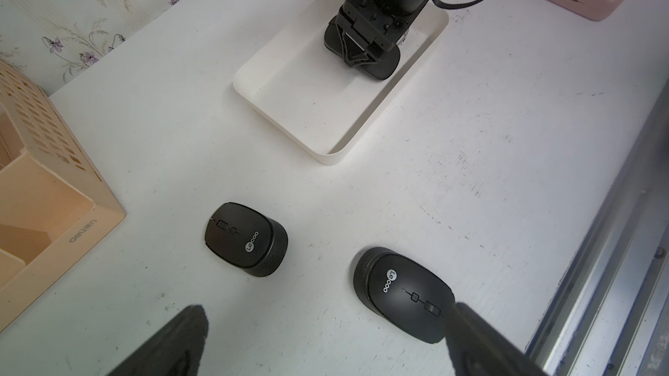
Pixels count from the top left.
**Question:** If the photo were flipped vertically, which side would the storage box near (46, 209) be on, left or right?
**Answer:** Left.

**Question:** Which half of the frame is the worse place to drop a tool that must not touch the part of the storage box near (46, 209), right or left?
**Answer:** Left.

